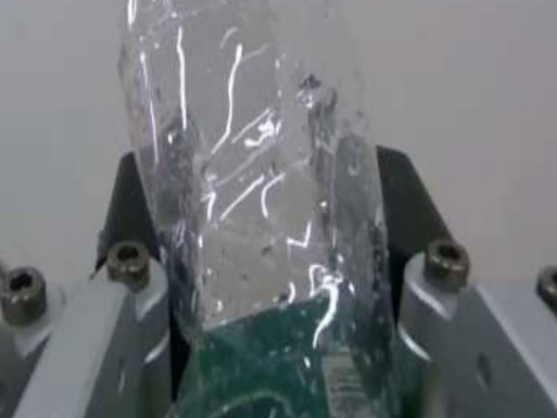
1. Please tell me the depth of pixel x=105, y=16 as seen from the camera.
I'd say 612 millimeters.
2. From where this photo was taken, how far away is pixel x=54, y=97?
It's roughly 677 millimeters from the lens.
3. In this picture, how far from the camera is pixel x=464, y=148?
Estimated at 547 millimeters.
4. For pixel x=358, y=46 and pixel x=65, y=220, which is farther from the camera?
Pixel x=65, y=220 is further.
